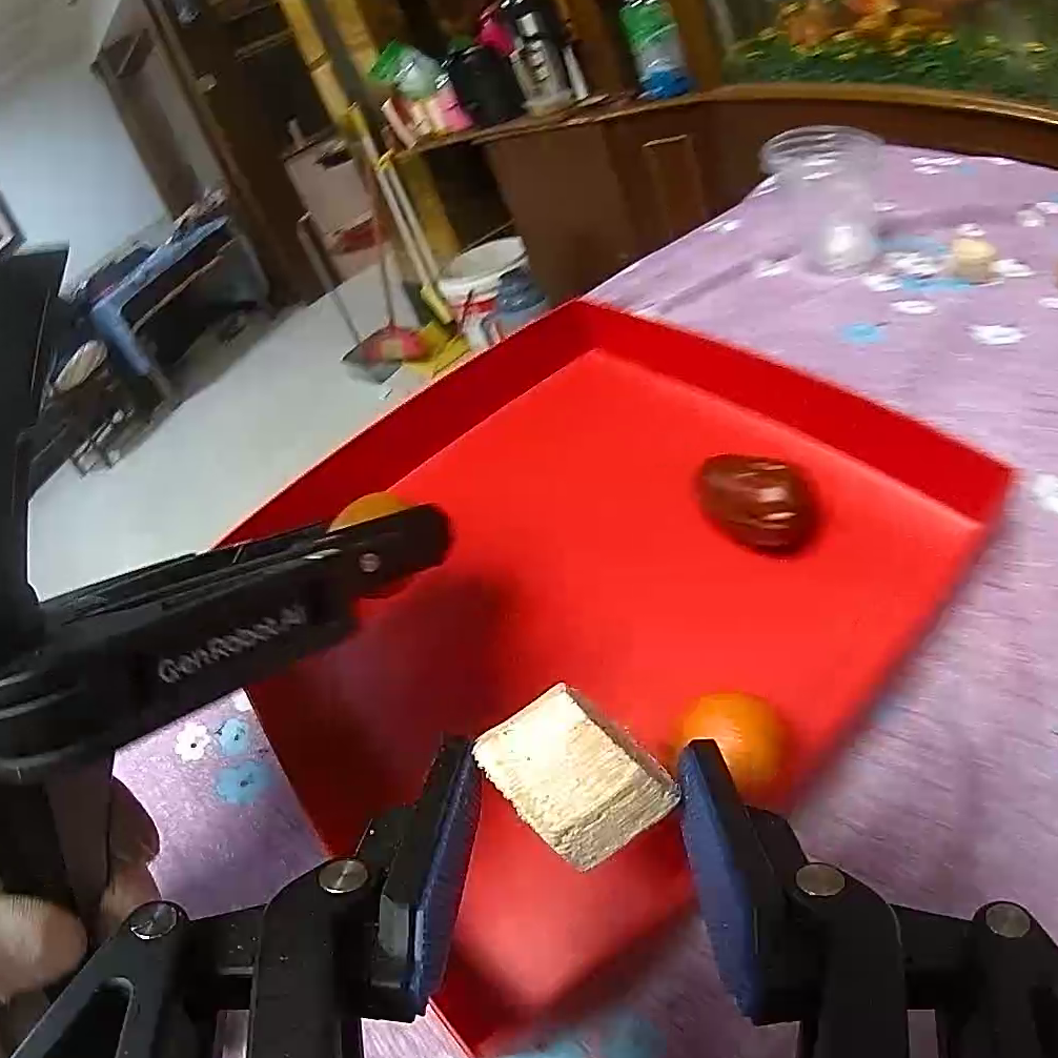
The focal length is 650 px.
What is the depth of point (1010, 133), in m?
0.745
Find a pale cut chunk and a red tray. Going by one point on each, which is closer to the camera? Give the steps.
Pale cut chunk: at (568, 769), depth ≈ 11.0 cm
Red tray: at (562, 450), depth ≈ 28.7 cm
Depths: 11.0 < 28.7
Closer: pale cut chunk
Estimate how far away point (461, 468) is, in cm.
29.7
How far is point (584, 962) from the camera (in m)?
0.152
